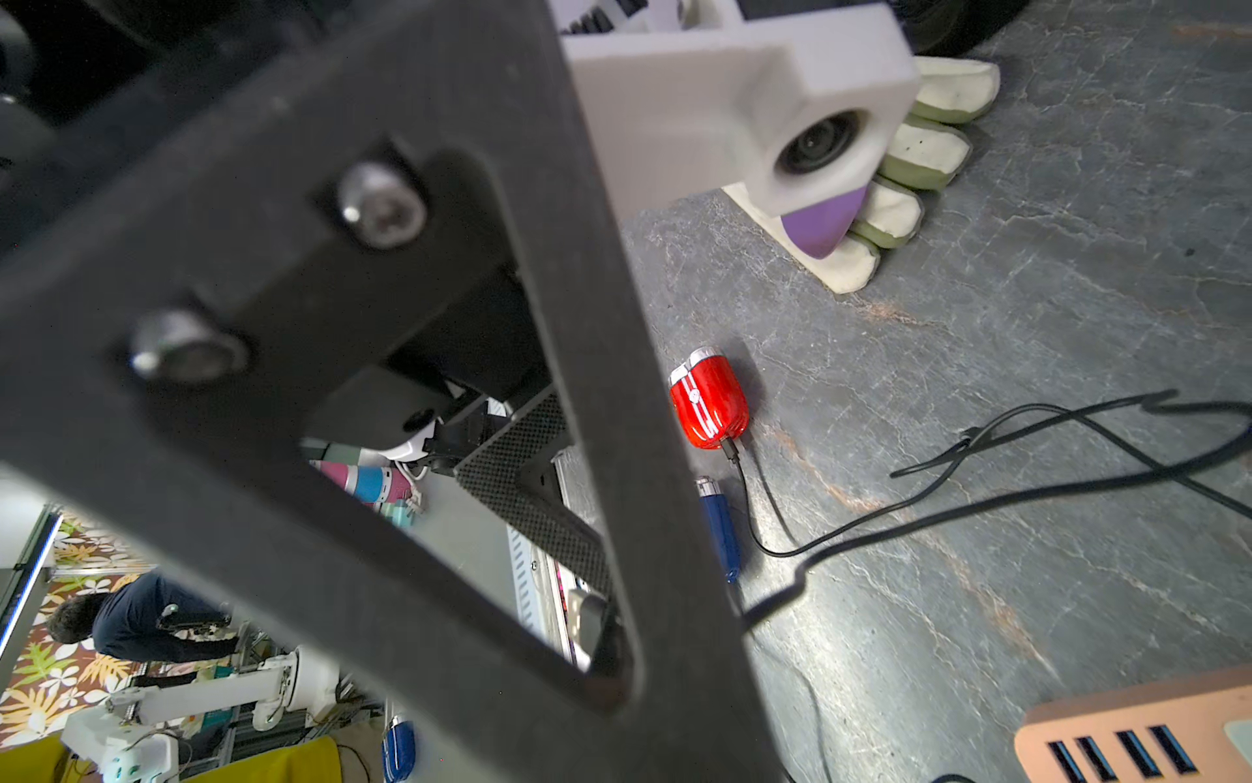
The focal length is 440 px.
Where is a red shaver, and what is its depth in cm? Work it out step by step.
Position in the image: (706, 393)
Edge pixels: (687, 358), (726, 439)
Span in the image = √((726 − 687)² + (439 − 358)²) = 90 px
Real span ≈ 6.7 cm
Depth = focal length × real span ÷ span in the image = 440 × 6.7 ÷ 90 = 32.8 cm
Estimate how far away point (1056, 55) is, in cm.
23.9
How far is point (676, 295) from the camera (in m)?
0.422
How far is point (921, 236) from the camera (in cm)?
27.1
